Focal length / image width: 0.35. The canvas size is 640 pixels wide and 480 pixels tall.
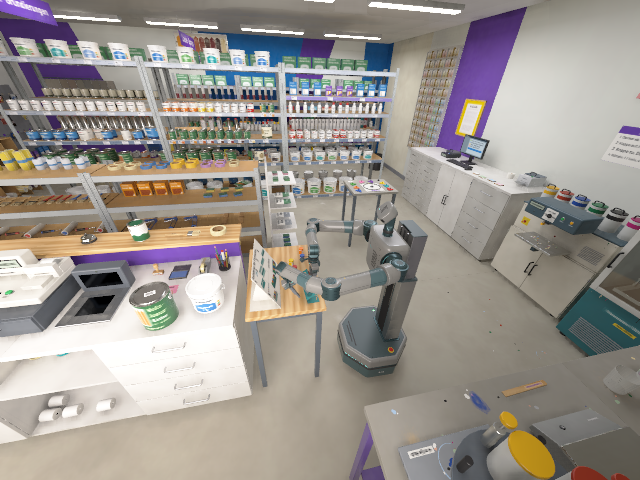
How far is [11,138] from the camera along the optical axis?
488.7 cm

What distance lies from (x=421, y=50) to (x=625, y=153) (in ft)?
13.959

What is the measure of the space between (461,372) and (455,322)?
0.552 m

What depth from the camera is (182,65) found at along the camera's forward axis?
135.32 inches

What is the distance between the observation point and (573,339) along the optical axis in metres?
2.297

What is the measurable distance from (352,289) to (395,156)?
238.80 inches

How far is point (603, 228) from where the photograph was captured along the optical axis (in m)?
2.212

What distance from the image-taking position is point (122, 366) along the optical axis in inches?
53.57

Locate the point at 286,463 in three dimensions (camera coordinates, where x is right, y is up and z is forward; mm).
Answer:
(-214, -1430, 1549)

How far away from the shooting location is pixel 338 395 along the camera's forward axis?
1.893 m

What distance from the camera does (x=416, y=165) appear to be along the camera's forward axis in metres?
4.538

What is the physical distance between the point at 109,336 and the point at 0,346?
484 millimetres

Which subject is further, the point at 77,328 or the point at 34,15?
the point at 34,15

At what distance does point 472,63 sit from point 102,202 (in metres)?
5.463

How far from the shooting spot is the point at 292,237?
141.10 inches

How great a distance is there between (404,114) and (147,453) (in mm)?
6945

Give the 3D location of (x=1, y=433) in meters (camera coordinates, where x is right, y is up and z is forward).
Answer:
(-1.934, -1.175, 1.470)

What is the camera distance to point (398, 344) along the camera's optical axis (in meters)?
1.988

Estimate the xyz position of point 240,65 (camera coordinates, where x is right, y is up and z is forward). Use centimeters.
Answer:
(-119.0, 261.1, 362.2)

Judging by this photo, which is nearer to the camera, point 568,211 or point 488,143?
point 568,211

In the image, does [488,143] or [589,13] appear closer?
[589,13]

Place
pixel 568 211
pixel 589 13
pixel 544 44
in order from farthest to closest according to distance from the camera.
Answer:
pixel 544 44
pixel 589 13
pixel 568 211

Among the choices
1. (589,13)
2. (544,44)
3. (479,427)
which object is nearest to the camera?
(479,427)
